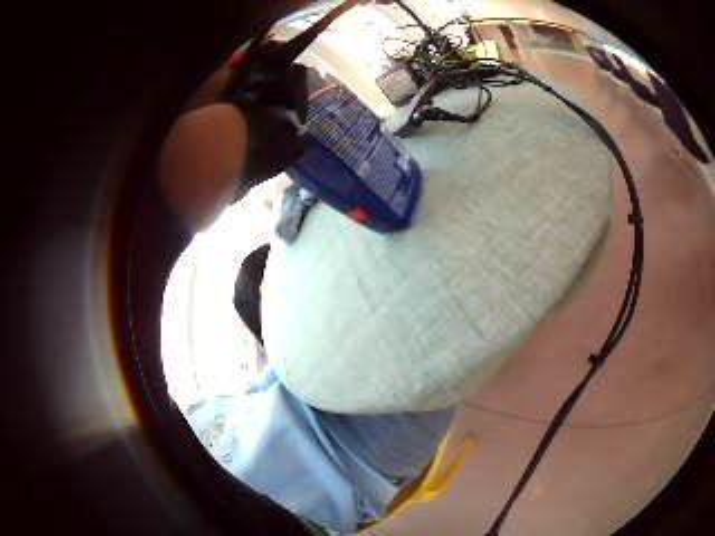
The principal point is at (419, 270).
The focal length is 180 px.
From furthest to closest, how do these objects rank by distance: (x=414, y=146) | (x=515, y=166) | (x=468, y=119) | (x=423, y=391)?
(x=414, y=146) > (x=468, y=119) > (x=515, y=166) > (x=423, y=391)

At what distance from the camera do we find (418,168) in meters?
0.158

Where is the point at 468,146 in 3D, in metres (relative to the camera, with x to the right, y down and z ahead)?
(0.048, -0.121, 0.148)

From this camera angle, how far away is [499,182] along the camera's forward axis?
114 mm

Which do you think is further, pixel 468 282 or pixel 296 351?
pixel 296 351

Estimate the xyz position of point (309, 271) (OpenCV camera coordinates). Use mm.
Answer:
(-146, 2, 216)

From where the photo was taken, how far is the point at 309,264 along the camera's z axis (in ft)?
0.735

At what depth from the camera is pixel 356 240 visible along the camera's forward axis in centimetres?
18.2

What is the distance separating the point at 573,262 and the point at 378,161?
0.463 ft

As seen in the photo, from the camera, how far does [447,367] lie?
88 millimetres

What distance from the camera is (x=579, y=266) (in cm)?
6.9

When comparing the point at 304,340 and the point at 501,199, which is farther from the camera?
the point at 304,340

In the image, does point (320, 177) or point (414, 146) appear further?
point (414, 146)

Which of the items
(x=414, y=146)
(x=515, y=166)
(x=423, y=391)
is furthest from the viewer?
(x=414, y=146)

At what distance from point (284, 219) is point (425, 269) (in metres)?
0.331

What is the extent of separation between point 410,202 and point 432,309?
0.294ft

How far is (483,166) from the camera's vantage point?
0.127 m

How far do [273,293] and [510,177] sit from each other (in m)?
0.405

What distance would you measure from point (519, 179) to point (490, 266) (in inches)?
2.70

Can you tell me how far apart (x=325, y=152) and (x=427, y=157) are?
123mm

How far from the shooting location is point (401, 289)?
126mm

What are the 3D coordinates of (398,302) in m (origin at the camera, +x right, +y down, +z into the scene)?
(-0.014, 0.022, 0.121)

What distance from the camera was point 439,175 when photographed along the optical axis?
0.154 m
